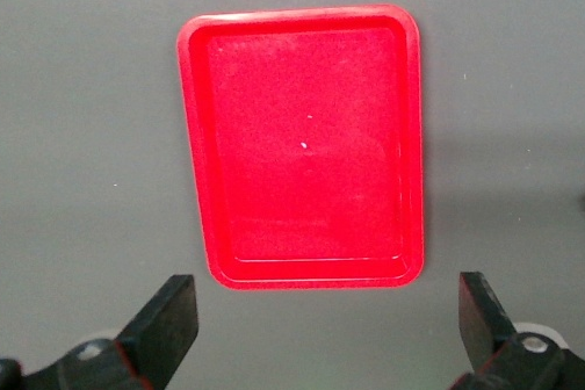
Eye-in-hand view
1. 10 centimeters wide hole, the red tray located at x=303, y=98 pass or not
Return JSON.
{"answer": false}
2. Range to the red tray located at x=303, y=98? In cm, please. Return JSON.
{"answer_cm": 53}
